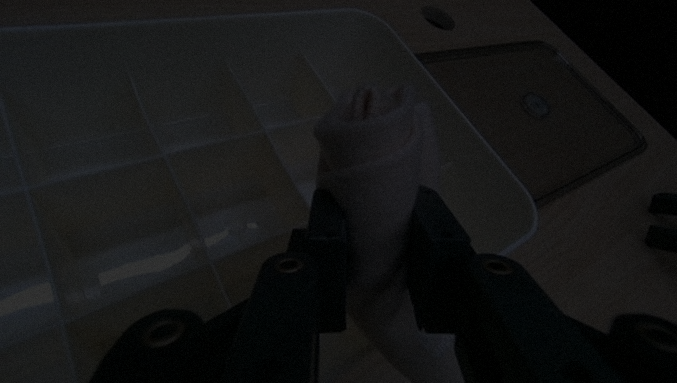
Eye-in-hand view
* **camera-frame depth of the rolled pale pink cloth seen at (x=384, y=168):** 3 inches
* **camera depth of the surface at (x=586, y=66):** 20 inches
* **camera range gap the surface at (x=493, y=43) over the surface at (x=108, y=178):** 12 inches
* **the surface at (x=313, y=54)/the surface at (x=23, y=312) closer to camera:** the surface at (x=23, y=312)
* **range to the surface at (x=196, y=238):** 7 inches
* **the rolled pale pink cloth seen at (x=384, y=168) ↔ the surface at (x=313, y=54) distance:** 8 inches
